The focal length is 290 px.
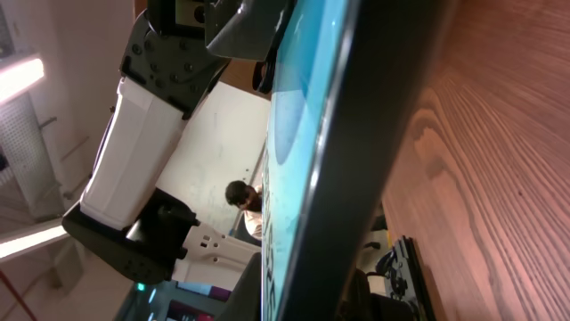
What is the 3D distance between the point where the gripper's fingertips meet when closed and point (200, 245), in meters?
0.274

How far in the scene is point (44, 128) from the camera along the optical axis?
90.60 inches

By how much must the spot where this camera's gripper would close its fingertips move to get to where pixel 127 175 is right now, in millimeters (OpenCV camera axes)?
(-144, -20, 174)

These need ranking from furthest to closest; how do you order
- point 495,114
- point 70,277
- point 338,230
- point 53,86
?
point 70,277
point 53,86
point 495,114
point 338,230

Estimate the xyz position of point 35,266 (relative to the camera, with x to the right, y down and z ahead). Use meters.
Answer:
(-2.442, 1.051, 2.827)

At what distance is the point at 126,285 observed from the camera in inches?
135.72

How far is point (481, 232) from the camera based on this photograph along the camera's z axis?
37.7 cm

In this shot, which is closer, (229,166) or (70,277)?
(229,166)

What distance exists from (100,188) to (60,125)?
279.6cm

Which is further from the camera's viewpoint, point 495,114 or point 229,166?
point 229,166

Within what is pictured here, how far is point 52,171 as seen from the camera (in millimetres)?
2513

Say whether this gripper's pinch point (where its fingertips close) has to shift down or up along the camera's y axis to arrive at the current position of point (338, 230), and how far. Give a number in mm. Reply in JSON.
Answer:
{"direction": "up", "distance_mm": 26}

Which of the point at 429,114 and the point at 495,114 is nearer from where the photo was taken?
the point at 495,114

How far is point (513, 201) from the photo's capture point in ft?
1.136

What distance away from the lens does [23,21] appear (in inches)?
74.71

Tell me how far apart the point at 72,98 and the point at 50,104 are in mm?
228

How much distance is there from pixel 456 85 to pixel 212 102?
2406mm

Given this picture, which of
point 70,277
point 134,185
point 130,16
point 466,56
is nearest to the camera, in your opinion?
point 134,185

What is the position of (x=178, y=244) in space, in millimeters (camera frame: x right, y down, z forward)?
(-118, 97, 329)

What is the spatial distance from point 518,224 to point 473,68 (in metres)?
0.299

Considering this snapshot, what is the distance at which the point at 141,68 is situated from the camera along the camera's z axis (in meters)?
0.200

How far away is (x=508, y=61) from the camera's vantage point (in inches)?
16.89

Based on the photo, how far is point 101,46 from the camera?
2.244 m

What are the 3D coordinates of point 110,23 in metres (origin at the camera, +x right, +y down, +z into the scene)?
(-1.286, -1.021, 2.147)

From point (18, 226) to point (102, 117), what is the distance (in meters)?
1.164

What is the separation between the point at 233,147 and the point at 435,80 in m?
2.443

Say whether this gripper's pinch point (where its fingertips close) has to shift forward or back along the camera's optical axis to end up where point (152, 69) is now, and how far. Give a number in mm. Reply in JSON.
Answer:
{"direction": "forward", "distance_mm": 107}
